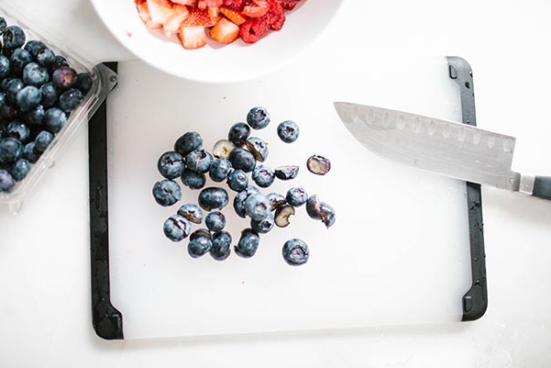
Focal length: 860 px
| depth at the white cutting board at (363,189) | 581 mm |
| the white cutting board at (363,189) - width | 240 mm |
